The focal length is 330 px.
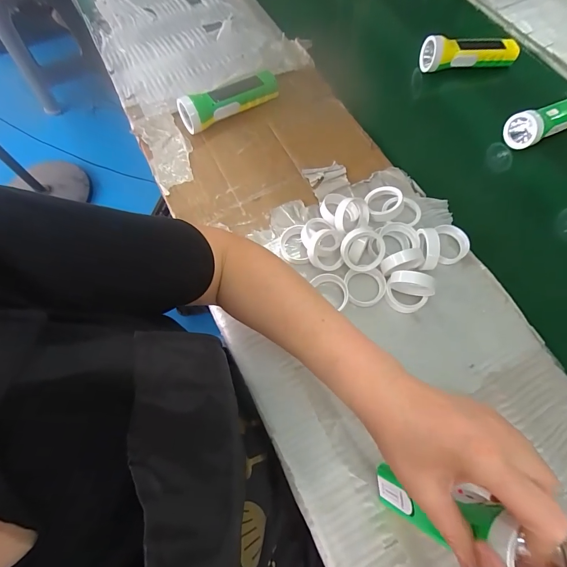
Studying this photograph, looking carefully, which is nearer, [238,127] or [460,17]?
[238,127]

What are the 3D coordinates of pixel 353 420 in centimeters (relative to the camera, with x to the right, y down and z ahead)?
(7.8, 15.3, 36.8)

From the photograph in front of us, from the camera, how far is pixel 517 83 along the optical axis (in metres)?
0.61

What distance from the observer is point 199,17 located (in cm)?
66.4

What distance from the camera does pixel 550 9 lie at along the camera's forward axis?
65.5 centimetres

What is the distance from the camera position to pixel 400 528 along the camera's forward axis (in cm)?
32.9

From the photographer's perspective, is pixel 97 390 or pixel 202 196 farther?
pixel 202 196

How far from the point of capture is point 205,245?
30.8cm

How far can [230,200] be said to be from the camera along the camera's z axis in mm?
491

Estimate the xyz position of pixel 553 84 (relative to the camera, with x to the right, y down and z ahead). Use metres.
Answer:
(0.489, -0.360, 0.591)

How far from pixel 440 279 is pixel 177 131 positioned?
46.1 centimetres

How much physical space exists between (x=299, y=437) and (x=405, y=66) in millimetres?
1267

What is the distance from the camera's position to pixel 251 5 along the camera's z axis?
692 mm

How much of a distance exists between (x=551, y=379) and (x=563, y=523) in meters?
0.27

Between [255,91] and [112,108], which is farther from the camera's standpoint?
[112,108]

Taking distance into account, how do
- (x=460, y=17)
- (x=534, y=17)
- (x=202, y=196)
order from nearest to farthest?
(x=202, y=196), (x=534, y=17), (x=460, y=17)

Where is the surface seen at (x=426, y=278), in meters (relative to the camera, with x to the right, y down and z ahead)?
(0.164, -0.005, 0.375)

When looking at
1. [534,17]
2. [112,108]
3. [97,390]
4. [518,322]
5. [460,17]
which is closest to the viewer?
[97,390]

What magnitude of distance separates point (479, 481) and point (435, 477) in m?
0.03

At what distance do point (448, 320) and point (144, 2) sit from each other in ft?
2.74

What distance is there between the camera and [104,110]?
1555mm

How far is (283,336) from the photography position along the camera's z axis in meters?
0.29
